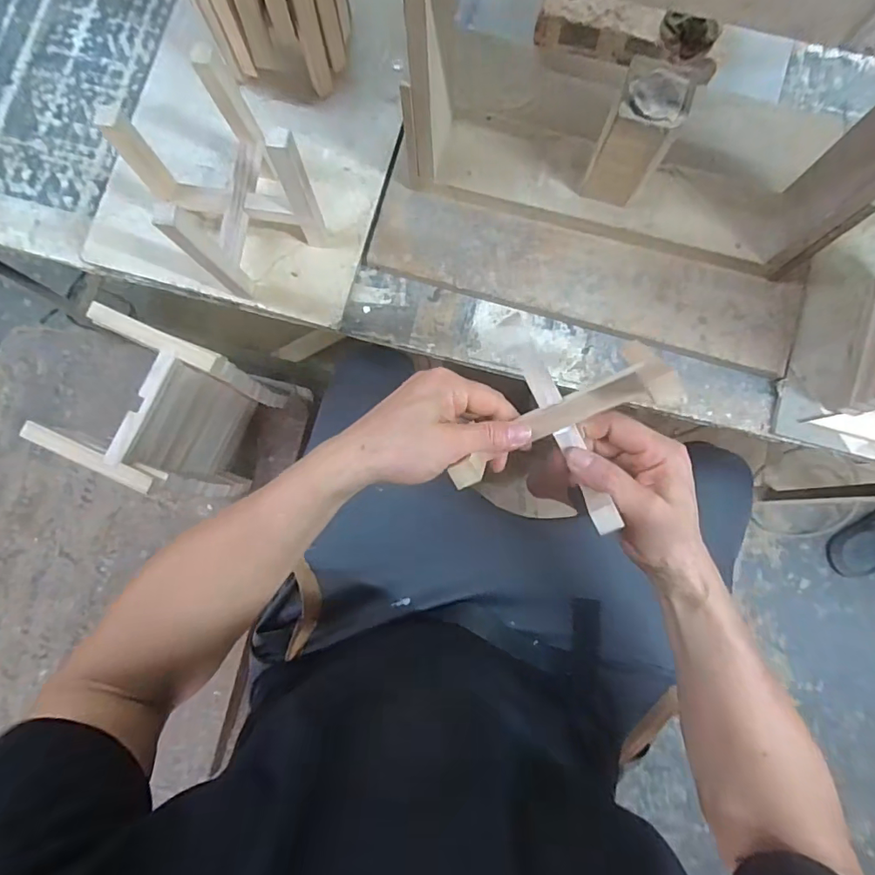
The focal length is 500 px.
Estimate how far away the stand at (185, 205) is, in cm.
48.1
